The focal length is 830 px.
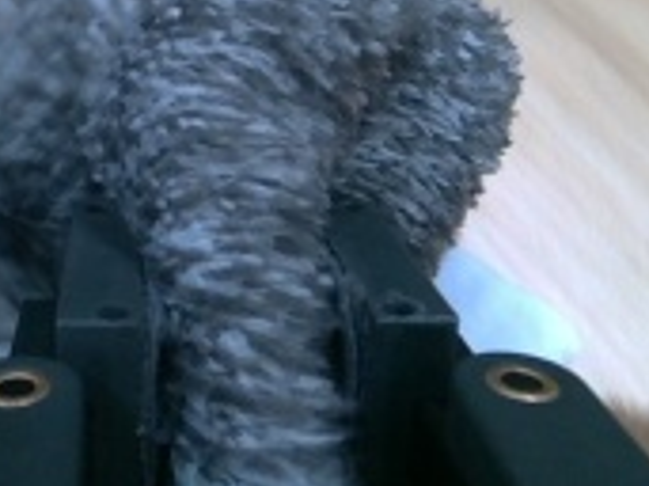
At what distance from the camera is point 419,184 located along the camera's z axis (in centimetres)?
11.2

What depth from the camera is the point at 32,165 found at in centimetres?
9.5

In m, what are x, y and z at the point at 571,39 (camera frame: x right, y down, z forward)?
(0.079, -0.067, 0.289)

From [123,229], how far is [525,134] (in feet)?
0.653

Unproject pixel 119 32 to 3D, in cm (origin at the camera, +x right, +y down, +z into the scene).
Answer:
(-2.4, -2.5, 9.3)

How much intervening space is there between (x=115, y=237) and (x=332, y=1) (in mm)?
37

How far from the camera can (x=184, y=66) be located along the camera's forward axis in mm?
91

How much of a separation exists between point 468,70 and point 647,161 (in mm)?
169

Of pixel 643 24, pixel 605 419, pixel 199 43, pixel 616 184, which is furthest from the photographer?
pixel 643 24

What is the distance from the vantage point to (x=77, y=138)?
93 millimetres

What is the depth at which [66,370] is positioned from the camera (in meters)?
0.069

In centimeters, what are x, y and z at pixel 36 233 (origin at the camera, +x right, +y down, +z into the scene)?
(-3.7, -0.1, 10.1)

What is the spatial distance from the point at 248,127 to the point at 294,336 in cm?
2.3

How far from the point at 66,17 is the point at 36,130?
14mm

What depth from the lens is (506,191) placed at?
25.7cm

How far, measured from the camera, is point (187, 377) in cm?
8.1

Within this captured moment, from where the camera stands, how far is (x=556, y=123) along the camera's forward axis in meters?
0.272

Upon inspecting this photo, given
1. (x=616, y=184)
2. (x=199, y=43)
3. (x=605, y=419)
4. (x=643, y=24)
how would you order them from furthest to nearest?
1. (x=643, y=24)
2. (x=616, y=184)
3. (x=199, y=43)
4. (x=605, y=419)

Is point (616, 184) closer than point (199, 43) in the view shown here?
No

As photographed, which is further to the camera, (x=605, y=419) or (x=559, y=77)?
(x=559, y=77)

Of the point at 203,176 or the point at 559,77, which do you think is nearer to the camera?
the point at 203,176

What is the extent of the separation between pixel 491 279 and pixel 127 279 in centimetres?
17.3

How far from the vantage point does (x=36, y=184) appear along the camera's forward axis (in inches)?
3.79
